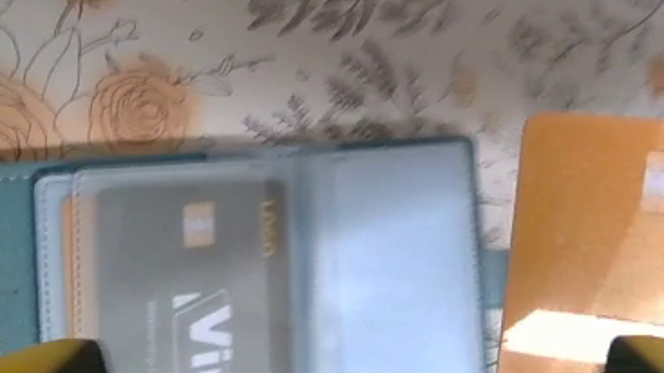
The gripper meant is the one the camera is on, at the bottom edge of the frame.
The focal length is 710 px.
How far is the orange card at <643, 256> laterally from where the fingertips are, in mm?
Best guess: 49 mm to the right.
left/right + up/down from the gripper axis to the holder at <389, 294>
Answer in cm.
You'd move 1.3 cm to the right and 7.4 cm down.
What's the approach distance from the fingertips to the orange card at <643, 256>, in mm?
The orange card at <643, 256>: 27 mm.
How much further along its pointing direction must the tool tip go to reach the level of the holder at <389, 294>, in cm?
Estimated 10.2 cm.
